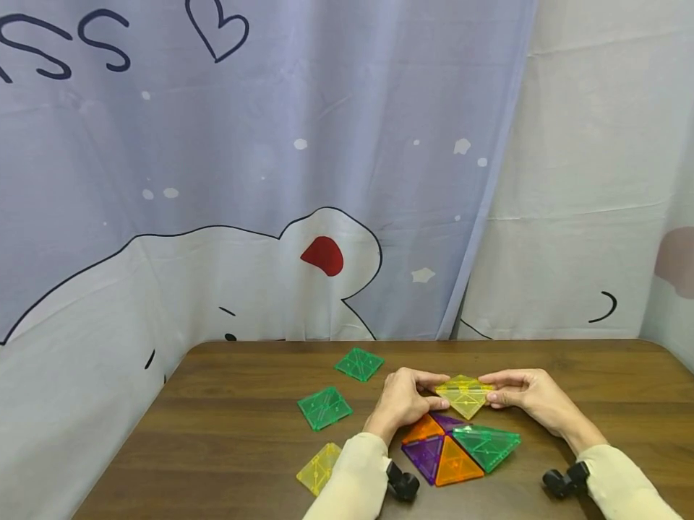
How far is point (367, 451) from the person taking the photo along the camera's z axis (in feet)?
1.549

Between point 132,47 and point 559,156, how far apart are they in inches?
26.48

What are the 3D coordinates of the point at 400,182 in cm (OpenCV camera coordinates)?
(9.0, -14.5, 59.6)

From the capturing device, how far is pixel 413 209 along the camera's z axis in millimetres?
629

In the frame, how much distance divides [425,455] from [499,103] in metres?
0.611

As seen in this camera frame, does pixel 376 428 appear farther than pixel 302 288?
No

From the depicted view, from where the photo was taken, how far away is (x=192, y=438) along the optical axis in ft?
1.984

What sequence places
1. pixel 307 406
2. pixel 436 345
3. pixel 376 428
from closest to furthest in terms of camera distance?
1. pixel 376 428
2. pixel 307 406
3. pixel 436 345

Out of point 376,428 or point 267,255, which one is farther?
point 267,255

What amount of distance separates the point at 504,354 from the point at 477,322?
0.303 feet

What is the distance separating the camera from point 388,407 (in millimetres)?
539

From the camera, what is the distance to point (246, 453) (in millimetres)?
572

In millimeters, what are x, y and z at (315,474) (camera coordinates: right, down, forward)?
(-47, 351, 523)

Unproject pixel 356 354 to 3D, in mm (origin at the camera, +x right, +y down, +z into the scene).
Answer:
(20, 223, 752)

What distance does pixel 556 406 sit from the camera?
20.80 inches

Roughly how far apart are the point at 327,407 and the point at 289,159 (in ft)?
1.585

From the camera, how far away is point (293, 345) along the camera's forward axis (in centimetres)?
80.8

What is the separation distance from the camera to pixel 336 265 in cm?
69.4

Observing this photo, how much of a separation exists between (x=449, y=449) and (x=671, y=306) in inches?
22.01

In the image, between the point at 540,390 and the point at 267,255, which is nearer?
the point at 540,390

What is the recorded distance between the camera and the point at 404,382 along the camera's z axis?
0.581 metres

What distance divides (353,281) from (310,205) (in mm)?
186

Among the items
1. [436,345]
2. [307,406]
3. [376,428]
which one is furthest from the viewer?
[436,345]
